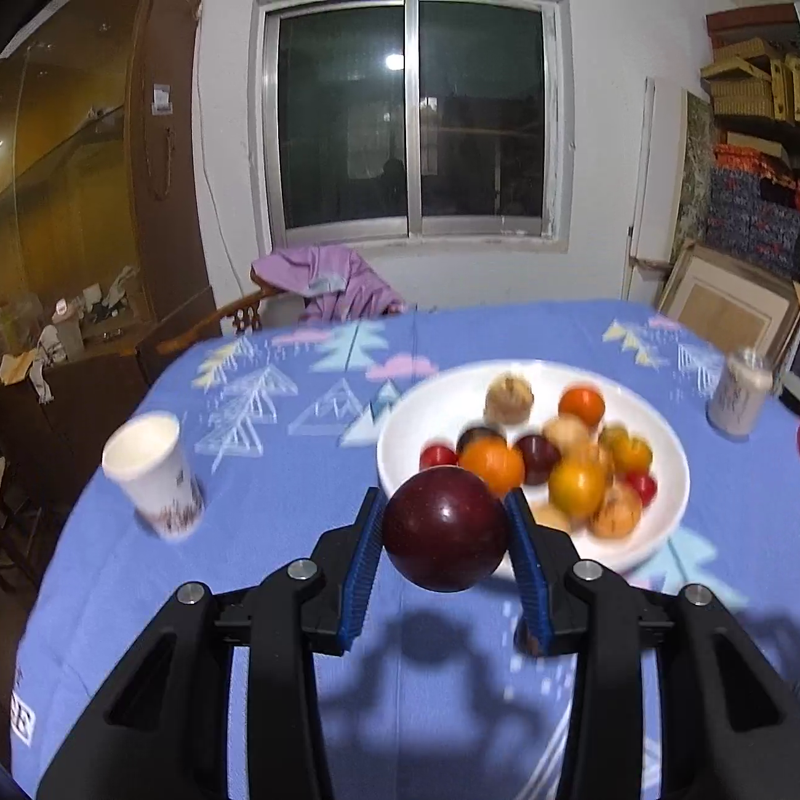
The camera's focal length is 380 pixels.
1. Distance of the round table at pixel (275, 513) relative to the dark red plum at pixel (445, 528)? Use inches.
8.9 inches.
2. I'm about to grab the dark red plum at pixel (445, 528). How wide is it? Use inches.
1.5 inches.
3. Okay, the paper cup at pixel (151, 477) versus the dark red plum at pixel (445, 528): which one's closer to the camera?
The dark red plum.
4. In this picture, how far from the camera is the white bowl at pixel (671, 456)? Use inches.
11.0 inches.
